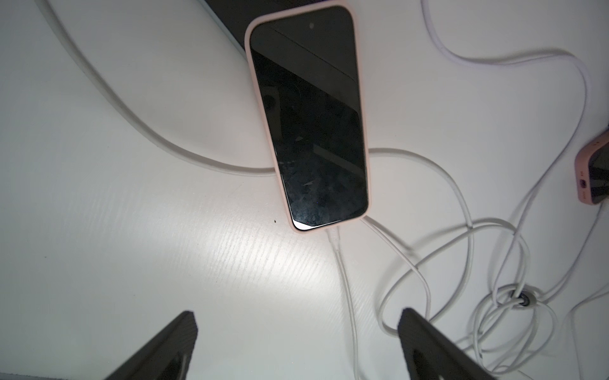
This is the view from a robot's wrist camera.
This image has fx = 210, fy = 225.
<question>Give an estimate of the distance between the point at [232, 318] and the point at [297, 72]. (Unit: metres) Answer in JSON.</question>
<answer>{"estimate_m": 0.221}</answer>
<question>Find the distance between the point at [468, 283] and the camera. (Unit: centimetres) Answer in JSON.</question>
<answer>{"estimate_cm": 26.5}</answer>
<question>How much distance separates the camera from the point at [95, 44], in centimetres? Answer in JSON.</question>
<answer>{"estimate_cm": 13.9}</answer>
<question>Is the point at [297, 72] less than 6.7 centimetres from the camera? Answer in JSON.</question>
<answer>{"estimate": false}</answer>
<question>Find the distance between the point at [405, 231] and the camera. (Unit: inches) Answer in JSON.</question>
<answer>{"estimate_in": 8.9}</answer>
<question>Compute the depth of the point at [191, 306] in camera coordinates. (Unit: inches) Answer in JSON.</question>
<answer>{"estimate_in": 8.0}</answer>
